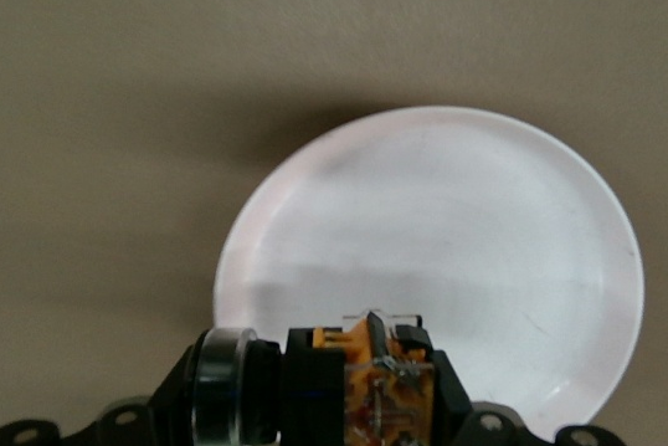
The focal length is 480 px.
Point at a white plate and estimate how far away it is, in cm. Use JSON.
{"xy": [456, 216], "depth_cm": 20.5}
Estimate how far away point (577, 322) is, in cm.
21.4
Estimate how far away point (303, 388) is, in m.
0.124
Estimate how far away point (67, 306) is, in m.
0.220
